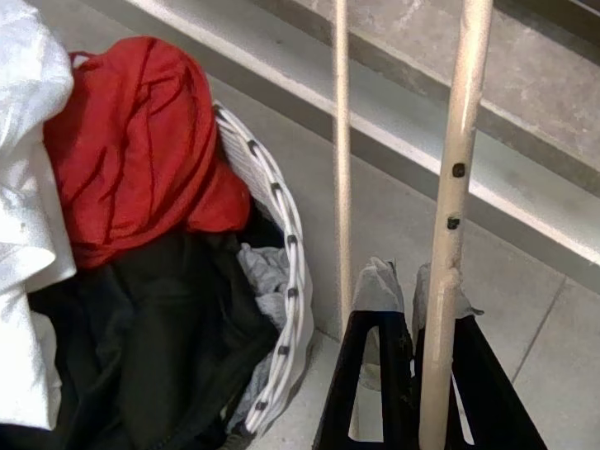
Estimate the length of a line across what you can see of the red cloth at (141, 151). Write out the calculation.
True span ~ 12.4 cm
Opposite edges: (114, 44), (163, 233)
Span in pixels = sqrt((163 - 114)**2 + (233 - 44)**2) = 195 px
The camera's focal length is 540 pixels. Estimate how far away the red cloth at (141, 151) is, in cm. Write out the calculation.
Depth = focal length * true span / span in pixels = 540 * 12.4 / 195 = 34.3 cm
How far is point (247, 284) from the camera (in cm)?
39.5
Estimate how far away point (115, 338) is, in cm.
36.8
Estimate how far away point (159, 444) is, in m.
0.33
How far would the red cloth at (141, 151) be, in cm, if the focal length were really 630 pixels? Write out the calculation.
Depth = focal length * true span / span in pixels = 630 * 12.4 / 195 = 40.1 cm
